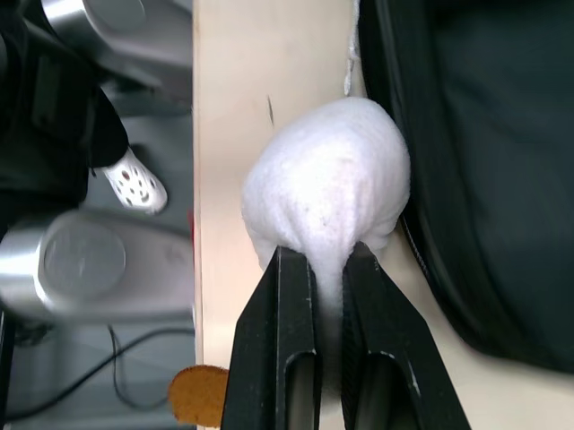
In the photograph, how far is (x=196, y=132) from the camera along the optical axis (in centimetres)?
23.2

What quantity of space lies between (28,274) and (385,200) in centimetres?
27.1

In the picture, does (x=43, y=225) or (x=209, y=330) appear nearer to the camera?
(x=209, y=330)

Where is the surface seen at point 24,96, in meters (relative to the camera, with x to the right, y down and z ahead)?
(-0.196, -0.087, 0.259)

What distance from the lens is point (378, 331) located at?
0.208 feet

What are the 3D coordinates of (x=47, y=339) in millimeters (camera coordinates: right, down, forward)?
(-612, 322, 887)

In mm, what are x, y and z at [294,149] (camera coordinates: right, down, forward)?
(2, -17, 93)

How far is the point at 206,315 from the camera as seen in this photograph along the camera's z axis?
7.70 inches

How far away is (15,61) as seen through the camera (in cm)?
25.5

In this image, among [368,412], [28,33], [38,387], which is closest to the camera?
[368,412]

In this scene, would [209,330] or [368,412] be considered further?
[209,330]

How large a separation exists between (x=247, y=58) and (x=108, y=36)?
0.173 m

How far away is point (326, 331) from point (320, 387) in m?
0.013

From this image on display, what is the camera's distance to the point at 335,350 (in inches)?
2.95

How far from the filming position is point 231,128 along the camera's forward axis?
23.0 centimetres

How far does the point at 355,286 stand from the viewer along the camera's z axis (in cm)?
6.9

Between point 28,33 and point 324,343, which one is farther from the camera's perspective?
point 28,33

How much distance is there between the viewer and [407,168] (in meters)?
0.112

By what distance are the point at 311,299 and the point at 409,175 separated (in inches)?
2.52

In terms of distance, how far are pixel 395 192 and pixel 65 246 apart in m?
0.268

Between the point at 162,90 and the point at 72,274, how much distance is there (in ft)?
0.774

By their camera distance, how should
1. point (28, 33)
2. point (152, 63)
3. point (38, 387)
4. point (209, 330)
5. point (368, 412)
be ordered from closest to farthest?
point (368, 412) → point (209, 330) → point (28, 33) → point (152, 63) → point (38, 387)

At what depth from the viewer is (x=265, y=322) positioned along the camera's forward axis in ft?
0.217
